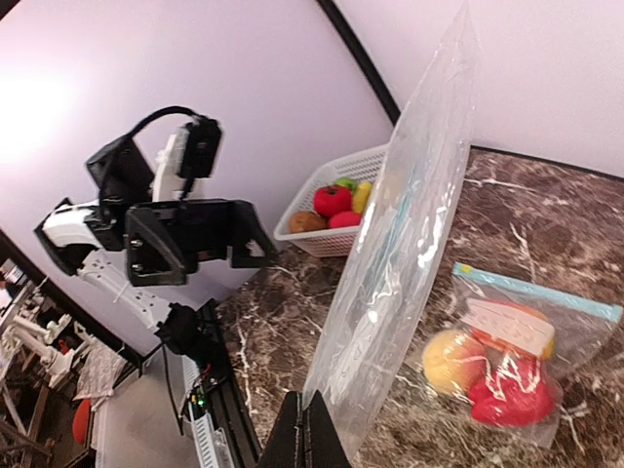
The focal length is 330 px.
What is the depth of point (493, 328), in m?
0.290
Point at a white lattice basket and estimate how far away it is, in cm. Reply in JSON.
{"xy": [361, 166], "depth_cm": 75.0}
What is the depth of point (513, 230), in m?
0.462
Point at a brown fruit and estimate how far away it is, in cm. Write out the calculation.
Pixel: (304, 221)
Edge pixels: (289, 223), (324, 218)
Size in pixels = √((324 - 289)² + (223 - 218)²) = 35 px
Actual size ≈ 6.9 cm
Distance from the camera = focal length · actual size / size in pixels = 330 · 6.9 / 35 = 65.1 cm
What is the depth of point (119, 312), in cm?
78.1
